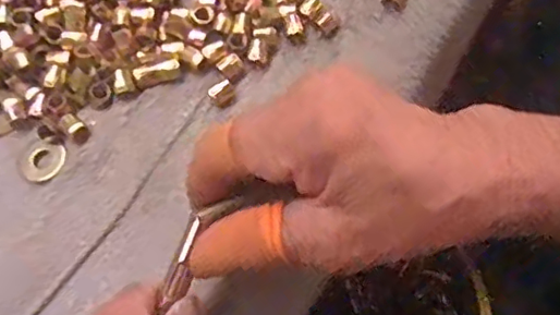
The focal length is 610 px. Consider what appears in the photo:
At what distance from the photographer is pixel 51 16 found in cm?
29.5

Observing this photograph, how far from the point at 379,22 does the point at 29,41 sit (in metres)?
0.163

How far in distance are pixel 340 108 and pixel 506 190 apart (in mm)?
67

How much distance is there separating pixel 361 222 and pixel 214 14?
0.140 meters

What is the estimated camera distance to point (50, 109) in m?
0.288

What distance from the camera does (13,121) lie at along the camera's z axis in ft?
0.956

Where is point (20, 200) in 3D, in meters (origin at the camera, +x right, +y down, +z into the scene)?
(-0.111, 0.018, 0.280)

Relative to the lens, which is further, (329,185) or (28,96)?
(28,96)

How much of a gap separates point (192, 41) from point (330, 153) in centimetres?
12.2

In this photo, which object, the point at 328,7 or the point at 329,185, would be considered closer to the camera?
the point at 329,185

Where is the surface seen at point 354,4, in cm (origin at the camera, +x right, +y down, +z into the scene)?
(3.8, -7.6, 29.9)

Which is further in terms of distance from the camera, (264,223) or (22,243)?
(22,243)

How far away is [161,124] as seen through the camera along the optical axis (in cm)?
28.4

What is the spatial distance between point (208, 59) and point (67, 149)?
0.244 ft

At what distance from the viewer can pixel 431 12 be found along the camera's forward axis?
0.295m

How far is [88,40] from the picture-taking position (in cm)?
28.9

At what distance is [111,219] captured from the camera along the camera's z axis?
0.270 m

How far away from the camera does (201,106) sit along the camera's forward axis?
28.8 centimetres

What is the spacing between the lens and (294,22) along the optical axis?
289 mm

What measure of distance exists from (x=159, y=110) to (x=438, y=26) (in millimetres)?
139

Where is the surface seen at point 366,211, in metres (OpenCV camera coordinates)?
(0.030, 0.018, 0.205)
